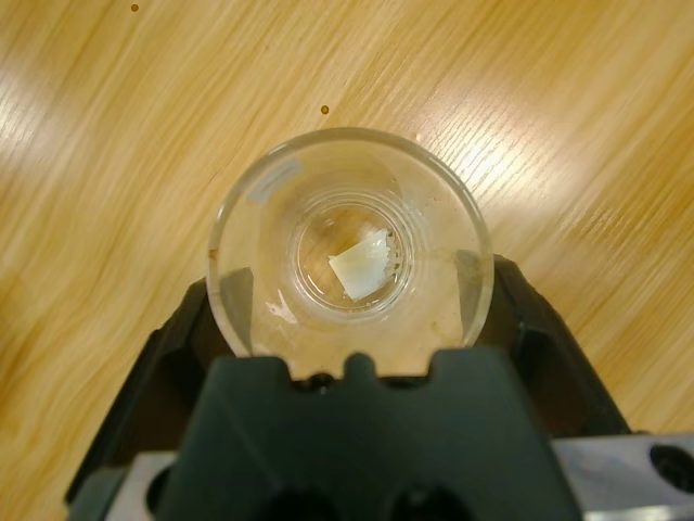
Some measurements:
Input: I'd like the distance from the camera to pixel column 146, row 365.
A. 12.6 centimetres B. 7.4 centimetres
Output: B.
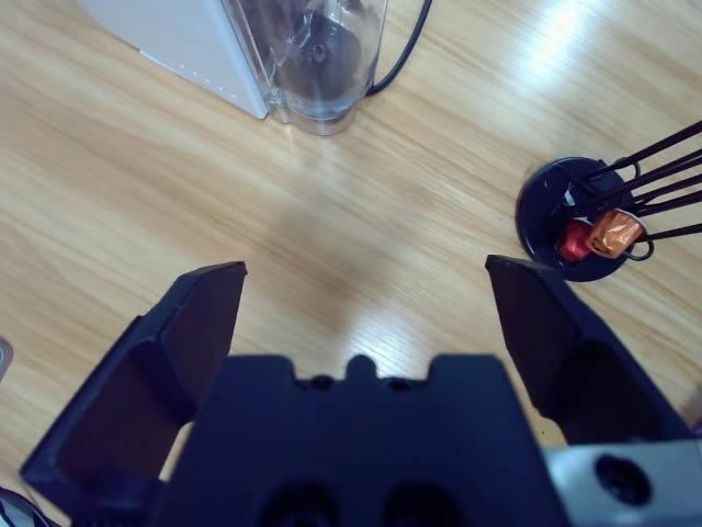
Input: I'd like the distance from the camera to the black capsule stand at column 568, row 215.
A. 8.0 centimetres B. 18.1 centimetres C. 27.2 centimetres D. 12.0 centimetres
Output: C.
